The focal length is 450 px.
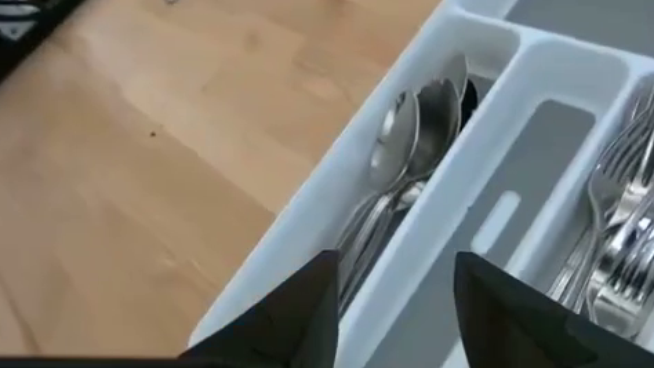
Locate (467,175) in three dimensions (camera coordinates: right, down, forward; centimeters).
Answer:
(8.1, -0.5, 25.2)

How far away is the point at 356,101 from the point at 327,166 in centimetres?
9.6

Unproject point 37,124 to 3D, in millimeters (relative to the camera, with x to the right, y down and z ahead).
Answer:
(-314, -65, 507)

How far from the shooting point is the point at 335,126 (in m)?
0.334

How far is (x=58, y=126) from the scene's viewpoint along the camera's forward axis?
1.601 ft

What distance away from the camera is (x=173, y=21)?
49.6 cm

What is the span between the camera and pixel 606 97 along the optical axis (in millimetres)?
240

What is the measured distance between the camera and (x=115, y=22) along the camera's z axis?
1.792ft

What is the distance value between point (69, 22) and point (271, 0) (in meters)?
0.318

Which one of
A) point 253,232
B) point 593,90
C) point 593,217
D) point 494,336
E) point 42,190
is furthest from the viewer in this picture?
point 42,190

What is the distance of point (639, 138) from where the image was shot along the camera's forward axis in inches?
8.28

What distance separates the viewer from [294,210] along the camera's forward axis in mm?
255

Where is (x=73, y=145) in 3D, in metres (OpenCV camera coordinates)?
(-0.250, -0.038, 0.460)

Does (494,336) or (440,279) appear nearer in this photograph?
(494,336)

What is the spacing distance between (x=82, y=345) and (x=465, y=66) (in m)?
0.330

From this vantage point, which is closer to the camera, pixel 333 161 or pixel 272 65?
pixel 333 161

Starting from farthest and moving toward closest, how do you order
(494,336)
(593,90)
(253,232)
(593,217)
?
1. (253,232)
2. (593,90)
3. (593,217)
4. (494,336)

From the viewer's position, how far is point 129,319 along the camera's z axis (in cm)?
32.9

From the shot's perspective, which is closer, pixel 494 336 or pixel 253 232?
pixel 494 336

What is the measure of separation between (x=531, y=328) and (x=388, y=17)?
0.339 meters

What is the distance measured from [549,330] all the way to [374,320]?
0.185m

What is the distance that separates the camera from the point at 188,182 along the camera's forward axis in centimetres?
37.0

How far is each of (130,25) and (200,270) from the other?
0.349 metres
